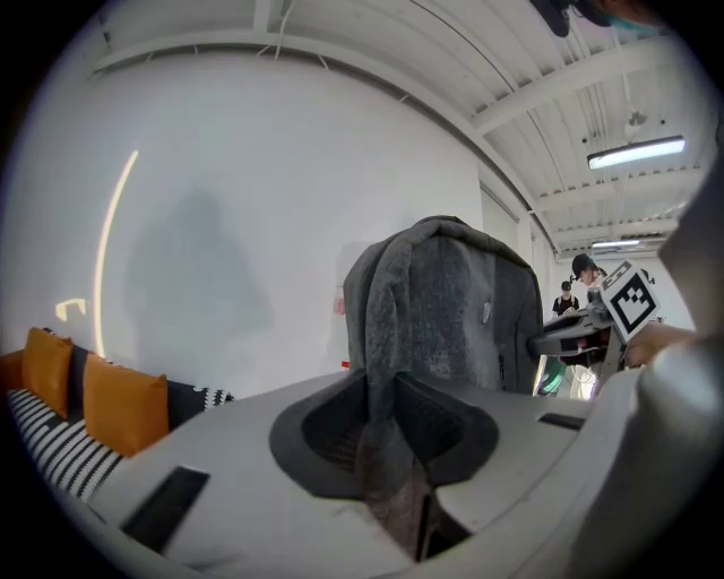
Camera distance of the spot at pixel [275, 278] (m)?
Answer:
Estimated at 0.625 m.
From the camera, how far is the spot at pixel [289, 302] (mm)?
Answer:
Somewhere near 648 mm.
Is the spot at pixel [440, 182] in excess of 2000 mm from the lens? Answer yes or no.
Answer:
no
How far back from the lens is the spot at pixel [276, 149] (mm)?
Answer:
Roughly 608 mm.
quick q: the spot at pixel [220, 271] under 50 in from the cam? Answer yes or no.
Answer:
yes
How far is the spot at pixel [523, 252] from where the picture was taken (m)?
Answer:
Estimated at 2.168 m.
